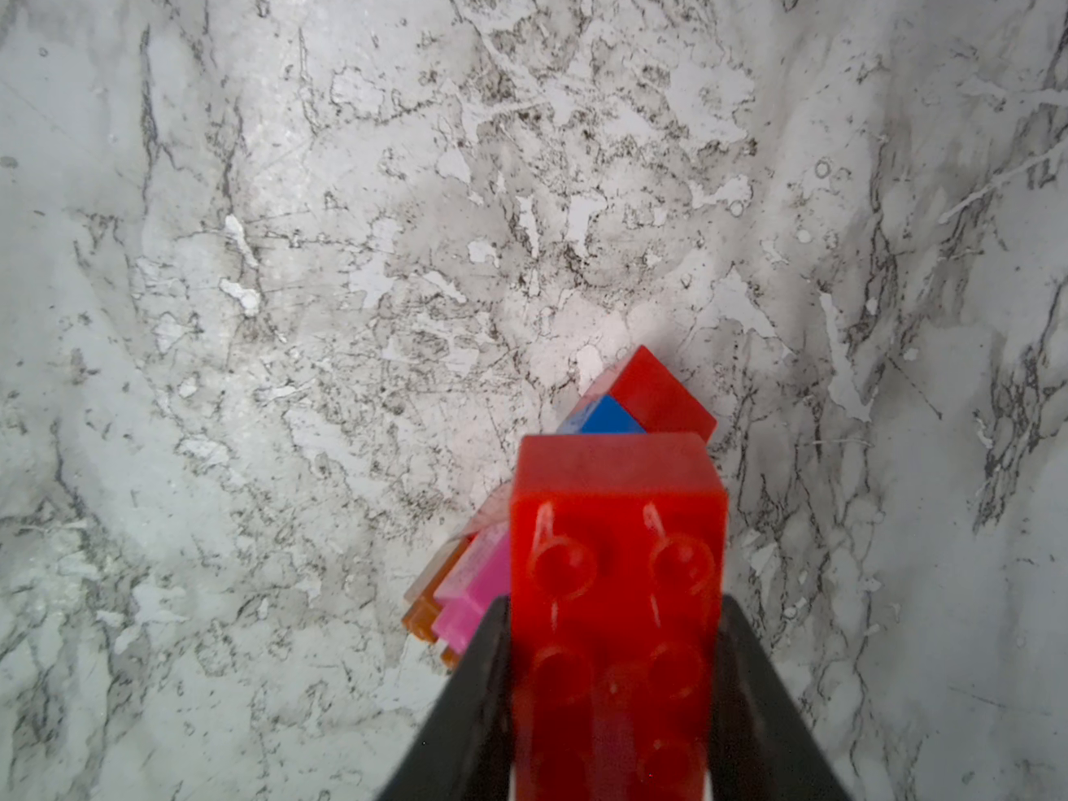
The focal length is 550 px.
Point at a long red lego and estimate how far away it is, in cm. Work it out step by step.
Pixel: (621, 500)
Edges: (512, 628), (716, 628)
Span in the image = 716 - 512 = 204 px
Actual span: about 3.1 cm
Distance from the camera = focal length * actual span / span in the image = 550 * 3.1 / 204 = 8.4 cm
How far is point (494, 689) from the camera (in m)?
0.07
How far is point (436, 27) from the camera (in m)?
0.16
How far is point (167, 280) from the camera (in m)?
0.16
